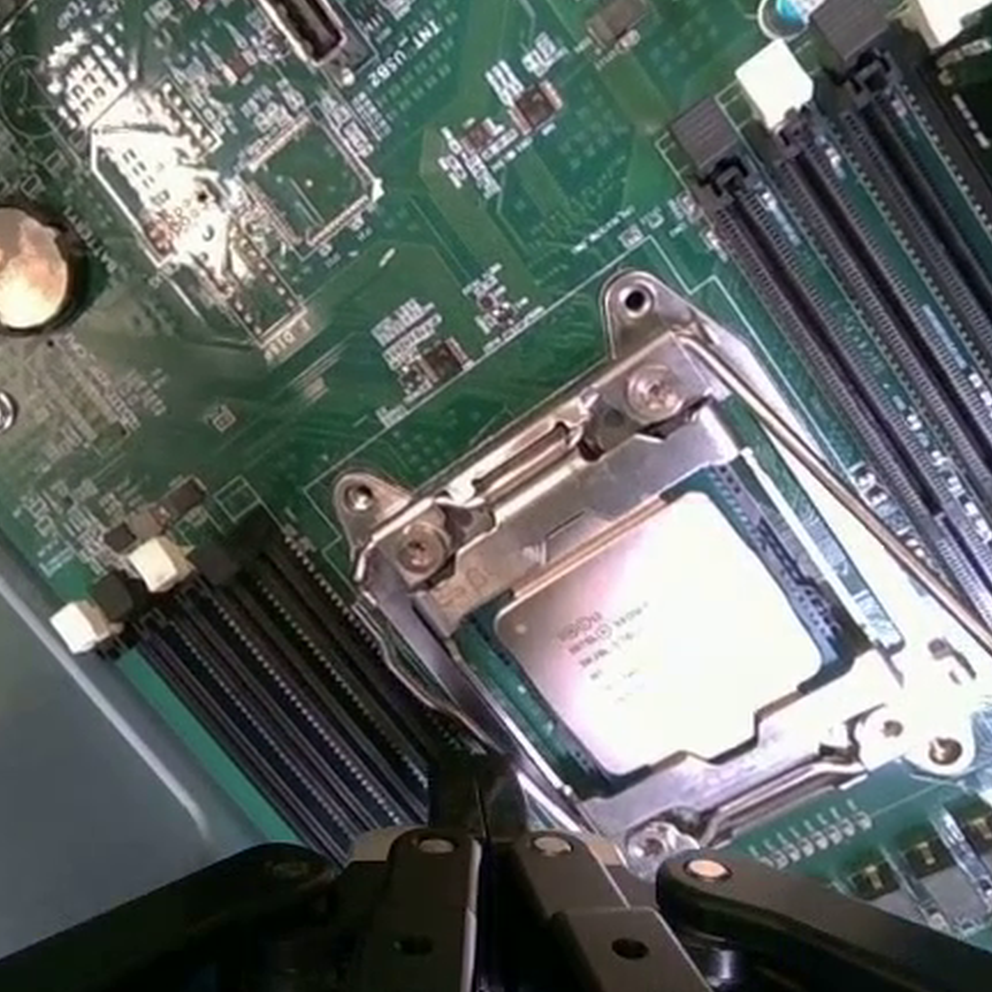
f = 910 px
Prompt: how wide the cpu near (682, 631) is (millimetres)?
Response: I'd put it at 43 mm.

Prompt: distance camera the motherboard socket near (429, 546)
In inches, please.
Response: It's roughly 6.1 in from the lens.

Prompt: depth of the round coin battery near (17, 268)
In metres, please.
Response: Depth: 0.152 m.

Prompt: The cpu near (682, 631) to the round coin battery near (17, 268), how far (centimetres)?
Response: Estimated: 12.6 cm.

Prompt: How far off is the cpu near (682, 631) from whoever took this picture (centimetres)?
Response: 14.9 cm or so.

